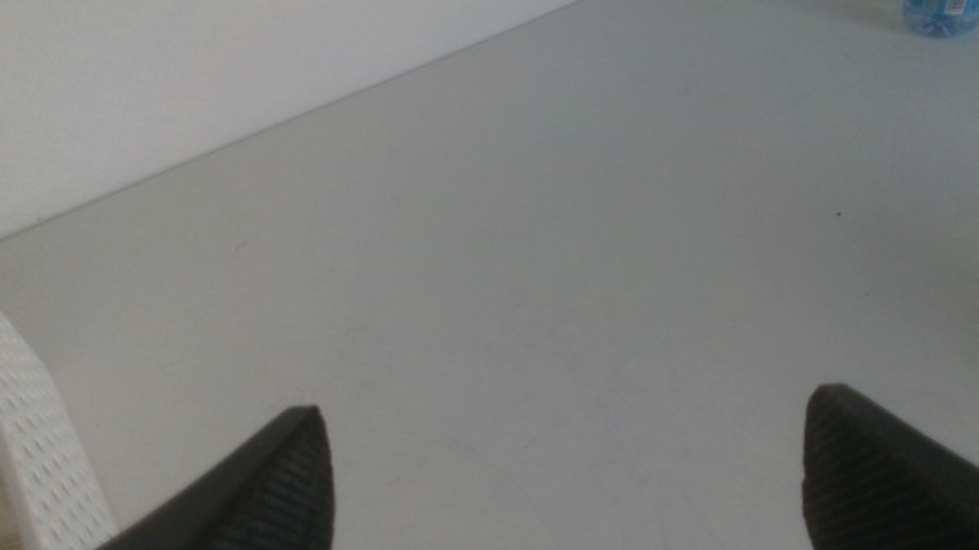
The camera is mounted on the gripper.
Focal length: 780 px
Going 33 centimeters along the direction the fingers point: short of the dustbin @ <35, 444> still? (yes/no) no
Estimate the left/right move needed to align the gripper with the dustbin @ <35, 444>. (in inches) left 10.0
